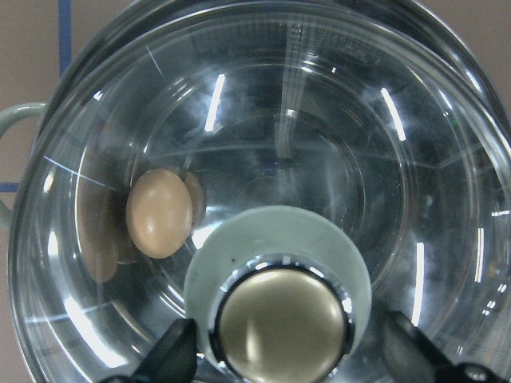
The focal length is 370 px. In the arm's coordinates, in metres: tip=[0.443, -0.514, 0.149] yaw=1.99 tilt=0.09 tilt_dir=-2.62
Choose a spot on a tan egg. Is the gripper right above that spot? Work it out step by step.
Tan egg: pixel (158, 207)
Going straight down, the gripper lands at: (284, 325)
Gap right in the image ≈ -0.072 m
Gap up in the image ≈ 0.046 m
Image right, in the arm's axes = (cos(yaw), sin(yaw)) = (cos(1.99), sin(1.99)) = (-0.407, 0.913)
Image up, in the arm's axes = (-sin(yaw), cos(yaw)) = (-0.913, -0.407)
Move = gap right × image right + gap up × image up = -0.072 × (-0.407, 0.913) + 0.046 × (-0.913, -0.407) = (-0.013, -0.084) m
New position = tip + move = (0.443, -0.514) + (-0.013, -0.084) = (0.430, -0.598) m
Distance to move = √((-0.013)² + (-0.084)²) = 0.085 m
Lined up (within 0.02 m)? 0.085 ≥ 0.02, so no
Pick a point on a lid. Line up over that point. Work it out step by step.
Lid: pixel (306, 107)
Going straight down, the gripper lands at: (284, 325)
Gap right in the image ≈ 0.023 m
Gap up in the image ≈ 0.112 m
Image right, in the arm's axes = (cos(yaw), sin(yaw)) = (cos(1.99), sin(1.99)) = (-0.407, 0.913)
Image up, in the arm's axes = (-sin(yaw), cos(yaw)) = (-0.913, -0.407)
Move = gap right × image right + gap up × image up = 0.023 × (-0.407, 0.913) + 0.112 × (-0.913, -0.407) = (-0.112, -0.025) m
New position = tip + move = (0.443, -0.514) + (-0.112, -0.025) = (0.331, -0.539) m
Distance to move = √((-0.112)² + (-0.025)²) = 0.115 m
Lined up before the move (within 0.02 m)? 0.115 ≥ 0.02, so no
